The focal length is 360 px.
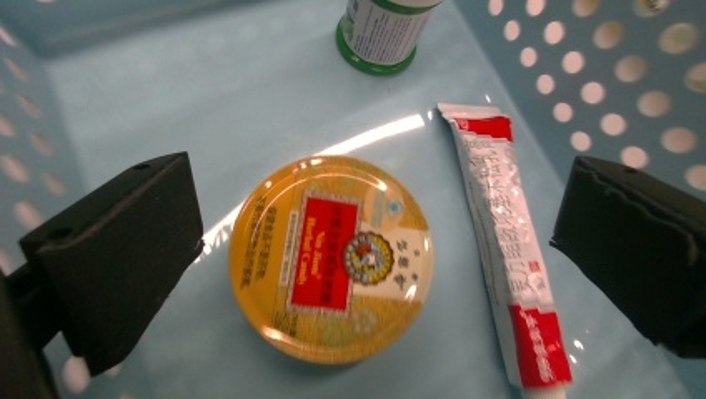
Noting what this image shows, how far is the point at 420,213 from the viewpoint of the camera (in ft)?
0.427

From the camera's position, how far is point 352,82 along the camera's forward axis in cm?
16.8

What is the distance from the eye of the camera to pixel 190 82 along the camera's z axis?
0.512 feet

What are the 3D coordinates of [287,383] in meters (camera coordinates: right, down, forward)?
(-0.024, 0.067, 0.132)

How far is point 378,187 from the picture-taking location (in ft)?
0.427

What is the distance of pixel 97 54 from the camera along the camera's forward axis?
0.154m

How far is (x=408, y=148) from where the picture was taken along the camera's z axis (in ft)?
0.537

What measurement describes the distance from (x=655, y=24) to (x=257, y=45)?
151 mm

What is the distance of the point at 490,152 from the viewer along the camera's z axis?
0.153 m

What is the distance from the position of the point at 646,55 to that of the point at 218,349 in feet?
0.601

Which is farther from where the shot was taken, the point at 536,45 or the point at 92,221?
the point at 536,45

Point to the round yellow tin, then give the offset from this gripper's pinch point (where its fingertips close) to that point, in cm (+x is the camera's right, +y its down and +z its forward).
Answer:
[330, 256], offset (-1.2, 2.4, 1.5)

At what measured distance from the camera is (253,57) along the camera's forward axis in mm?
163

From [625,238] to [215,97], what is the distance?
151 mm

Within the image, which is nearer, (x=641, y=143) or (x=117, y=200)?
(x=117, y=200)

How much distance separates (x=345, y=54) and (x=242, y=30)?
0.161 feet

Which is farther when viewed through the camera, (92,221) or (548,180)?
(548,180)

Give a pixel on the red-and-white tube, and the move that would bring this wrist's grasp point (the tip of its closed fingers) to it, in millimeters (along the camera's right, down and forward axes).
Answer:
(503, 241), offset (54, 21, 33)

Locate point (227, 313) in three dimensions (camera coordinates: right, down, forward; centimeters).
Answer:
(-4.7, 4.3, 13.5)

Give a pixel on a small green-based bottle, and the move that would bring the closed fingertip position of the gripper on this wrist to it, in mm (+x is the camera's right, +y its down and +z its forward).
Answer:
(382, 32), offset (7, -64, 40)
